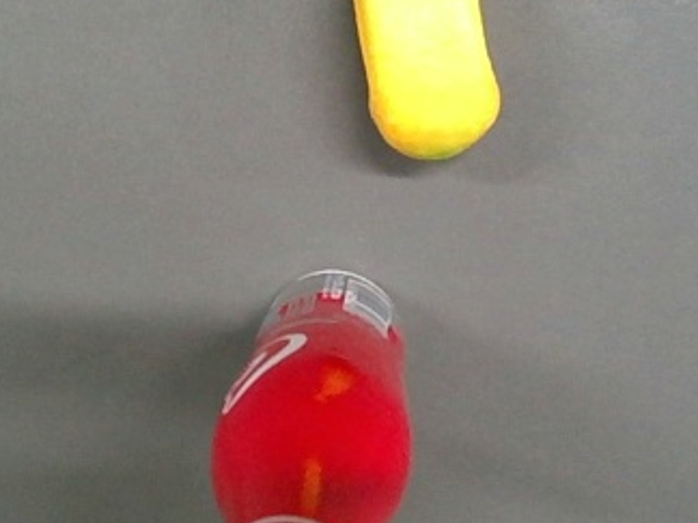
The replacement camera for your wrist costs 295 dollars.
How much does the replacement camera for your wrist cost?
It costs 295 dollars.
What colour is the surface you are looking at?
Grey
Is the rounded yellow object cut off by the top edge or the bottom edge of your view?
The top edge
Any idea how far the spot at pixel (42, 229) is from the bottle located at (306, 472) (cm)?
18.4 centimeters
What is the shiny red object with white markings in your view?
A bottle
